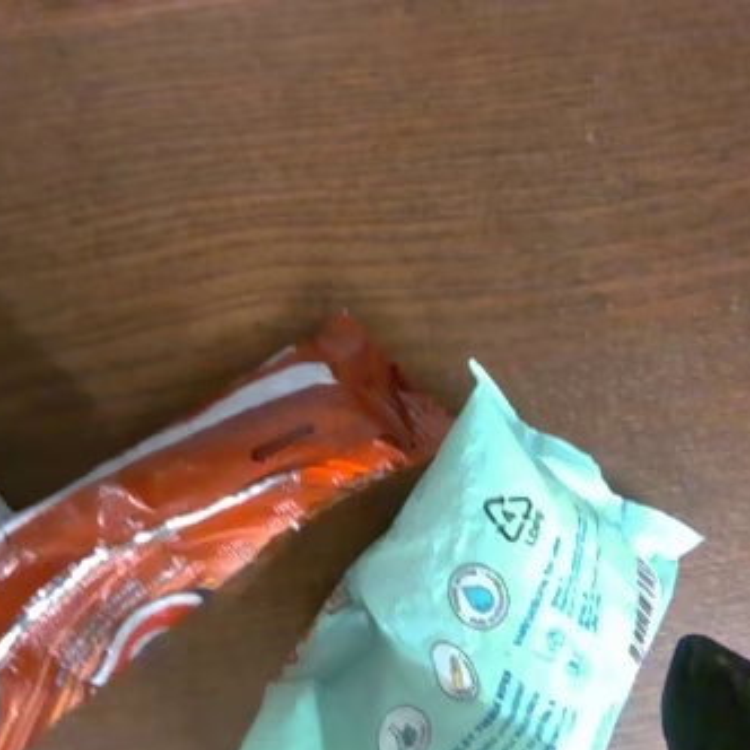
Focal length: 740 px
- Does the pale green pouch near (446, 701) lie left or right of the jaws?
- Right.
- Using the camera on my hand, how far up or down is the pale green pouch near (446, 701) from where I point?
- Down 1.5 in.
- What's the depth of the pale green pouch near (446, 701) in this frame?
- 5.4 in.
